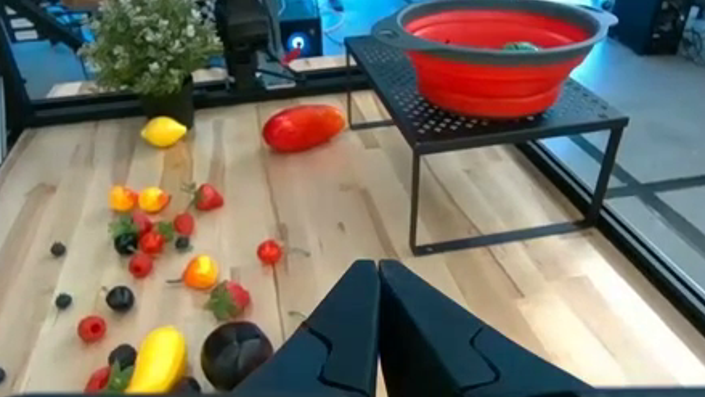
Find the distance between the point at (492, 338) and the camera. 71 millimeters.
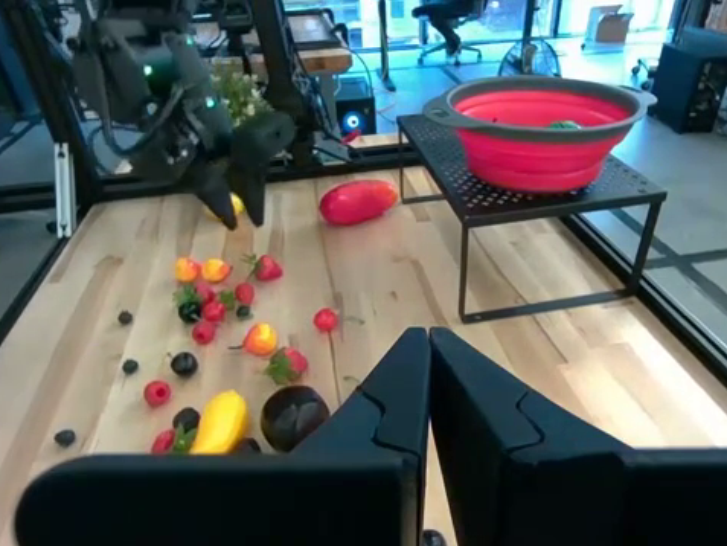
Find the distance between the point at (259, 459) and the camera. 36 millimeters.
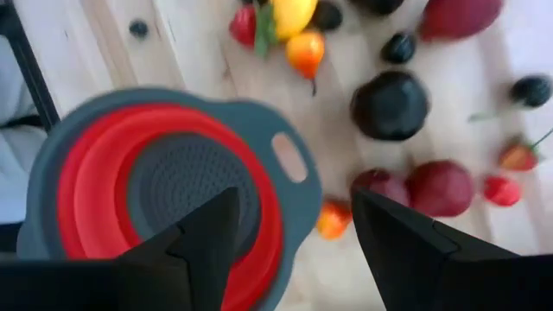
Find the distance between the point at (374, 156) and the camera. 244 millimeters.
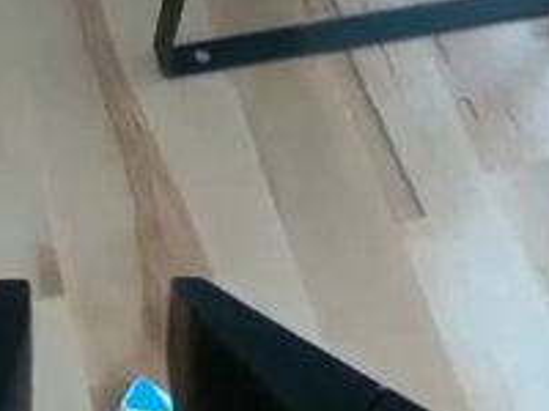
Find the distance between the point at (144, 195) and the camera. 349 millimeters.
